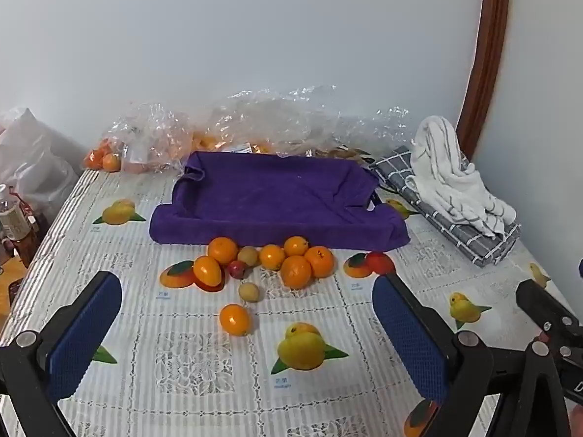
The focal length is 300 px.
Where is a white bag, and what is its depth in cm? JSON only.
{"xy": [13, 154], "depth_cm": 47.7}
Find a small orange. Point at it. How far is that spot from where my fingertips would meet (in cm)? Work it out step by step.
Where the fingertips would meet: pixel (247, 264), depth ≈ 13.1 cm
Small orange: pixel (297, 271), depth ≈ 35.0 cm
Forward = object depth - fingertip depth = 35.0 - 13.1 = 21.9 cm
Right of the fingertips ≈ 5.9 cm
Down from the fingertips ≈ 6.8 cm
Distance = √(forward² + right² + down²) = √(21.9² + 5.9² + 6.8²) = 23.7 cm
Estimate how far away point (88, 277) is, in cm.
34.7
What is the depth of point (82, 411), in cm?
20.1
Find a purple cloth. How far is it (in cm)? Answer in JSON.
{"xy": [256, 200], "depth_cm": 50.8}
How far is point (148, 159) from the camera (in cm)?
54.9
